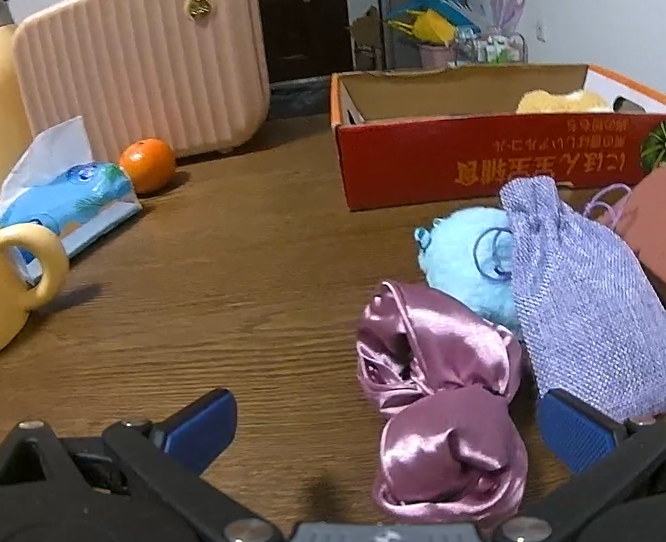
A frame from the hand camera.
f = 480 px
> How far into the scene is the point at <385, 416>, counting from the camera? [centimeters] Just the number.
19
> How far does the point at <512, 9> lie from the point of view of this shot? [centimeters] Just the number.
186
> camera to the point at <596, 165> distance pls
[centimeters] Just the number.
34
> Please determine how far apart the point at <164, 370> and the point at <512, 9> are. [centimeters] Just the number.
223
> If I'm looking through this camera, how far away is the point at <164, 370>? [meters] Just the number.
0.25
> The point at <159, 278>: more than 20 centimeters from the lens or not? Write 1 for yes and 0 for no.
1
